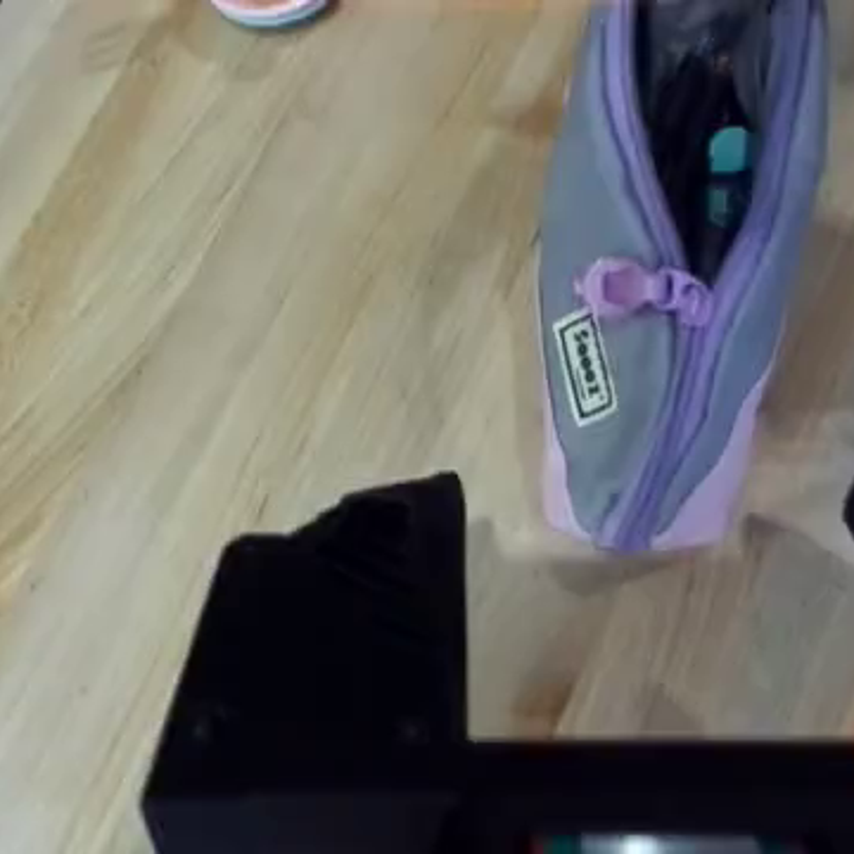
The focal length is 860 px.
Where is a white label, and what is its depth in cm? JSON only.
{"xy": [580, 345], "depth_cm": 30.1}
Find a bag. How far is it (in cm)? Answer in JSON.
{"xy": [670, 236], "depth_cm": 26.4}
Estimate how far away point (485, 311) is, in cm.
36.9
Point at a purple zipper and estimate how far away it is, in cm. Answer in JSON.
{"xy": [627, 532], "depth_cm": 28.6}
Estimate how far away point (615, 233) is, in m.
0.275
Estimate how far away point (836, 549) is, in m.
0.326
